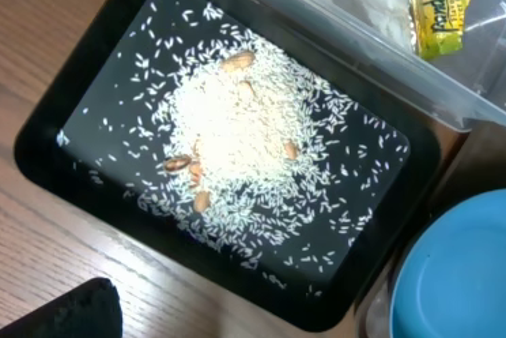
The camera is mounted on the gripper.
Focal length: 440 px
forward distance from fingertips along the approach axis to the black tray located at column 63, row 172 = 22 centimeters
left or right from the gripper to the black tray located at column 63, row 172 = left
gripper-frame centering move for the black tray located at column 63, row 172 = 20 centimeters left / 10 centimeters down
